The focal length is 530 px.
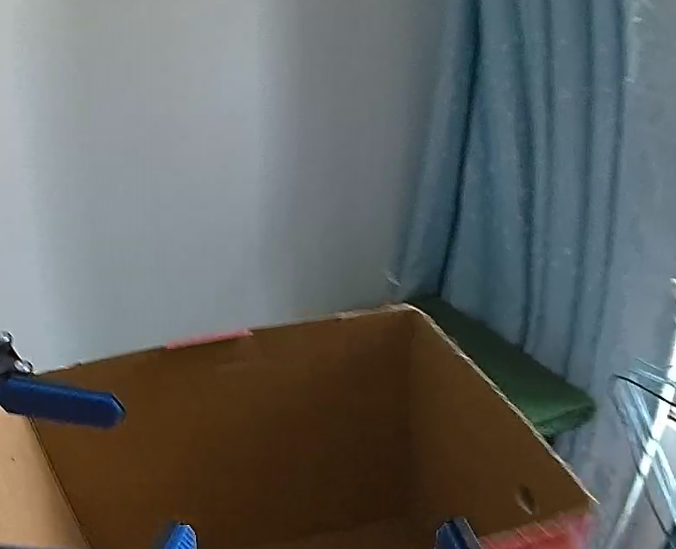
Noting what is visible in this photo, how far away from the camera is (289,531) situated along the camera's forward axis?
0.430m

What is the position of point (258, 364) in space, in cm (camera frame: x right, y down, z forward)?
(-5.8, 6.5, 37.9)

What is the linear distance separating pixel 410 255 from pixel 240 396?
0.824 metres

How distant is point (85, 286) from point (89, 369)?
1.829 ft

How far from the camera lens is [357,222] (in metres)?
1.098

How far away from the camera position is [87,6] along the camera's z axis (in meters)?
0.713

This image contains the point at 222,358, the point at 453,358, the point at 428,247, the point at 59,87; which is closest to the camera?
the point at 453,358

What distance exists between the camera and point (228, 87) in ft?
2.883

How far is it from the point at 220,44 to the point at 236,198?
0.940 ft

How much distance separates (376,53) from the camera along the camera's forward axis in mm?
1005

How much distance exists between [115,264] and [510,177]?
71.3cm

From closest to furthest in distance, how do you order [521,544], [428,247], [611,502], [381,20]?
[521,544], [611,502], [381,20], [428,247]

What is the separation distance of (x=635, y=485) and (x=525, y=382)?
0.936 ft

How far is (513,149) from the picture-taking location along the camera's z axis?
0.918 m

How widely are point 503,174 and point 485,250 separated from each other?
0.171 metres

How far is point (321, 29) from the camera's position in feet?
3.061

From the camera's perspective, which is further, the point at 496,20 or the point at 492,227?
the point at 492,227

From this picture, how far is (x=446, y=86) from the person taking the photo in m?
0.998

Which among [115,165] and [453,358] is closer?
[453,358]

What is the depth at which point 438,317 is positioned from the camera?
1.090 m

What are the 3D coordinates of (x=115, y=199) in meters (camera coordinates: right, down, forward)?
(-0.366, -0.140, 0.833)

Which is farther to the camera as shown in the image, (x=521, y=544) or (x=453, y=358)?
(x=453, y=358)

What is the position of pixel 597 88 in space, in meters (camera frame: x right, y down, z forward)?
(0.394, -0.310, 0.722)
